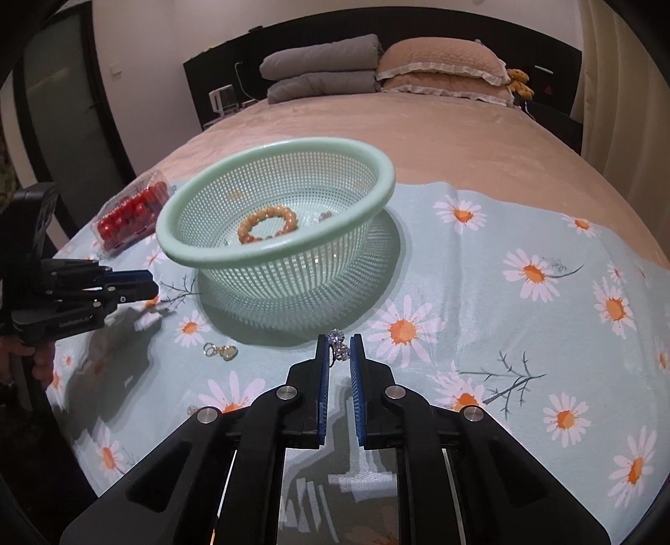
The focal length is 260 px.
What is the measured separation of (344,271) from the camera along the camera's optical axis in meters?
0.211

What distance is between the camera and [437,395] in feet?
0.463

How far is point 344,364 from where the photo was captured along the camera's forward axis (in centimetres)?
16.8

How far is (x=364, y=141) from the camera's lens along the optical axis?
43.1 cm

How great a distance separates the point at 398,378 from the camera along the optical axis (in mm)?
155

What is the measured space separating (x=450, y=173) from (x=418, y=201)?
0.335 ft

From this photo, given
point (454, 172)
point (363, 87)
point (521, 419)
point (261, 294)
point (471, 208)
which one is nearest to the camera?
point (521, 419)

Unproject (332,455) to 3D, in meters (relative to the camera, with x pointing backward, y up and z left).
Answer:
(-0.124, -0.102, 0.001)

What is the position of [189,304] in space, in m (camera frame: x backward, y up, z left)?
(-0.221, -0.025, 0.140)

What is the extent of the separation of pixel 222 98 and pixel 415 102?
136.5 centimetres

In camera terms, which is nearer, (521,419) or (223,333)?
(521,419)

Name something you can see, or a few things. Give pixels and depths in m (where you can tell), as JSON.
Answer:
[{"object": "mint green basket", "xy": [268, 254], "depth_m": 0.135}, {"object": "sparkling crystal ring", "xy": [340, 351]}, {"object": "orange bead bracelet", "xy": [268, 224]}, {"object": "gold clasp charm", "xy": [221, 351], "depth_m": 0.184}]

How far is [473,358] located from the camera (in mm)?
152

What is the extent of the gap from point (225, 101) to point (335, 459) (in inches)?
78.40

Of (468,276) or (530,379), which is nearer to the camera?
(530,379)

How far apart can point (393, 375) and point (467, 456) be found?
11.1 cm

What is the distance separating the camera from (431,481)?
4.0cm

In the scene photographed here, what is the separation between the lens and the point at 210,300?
22.2 centimetres
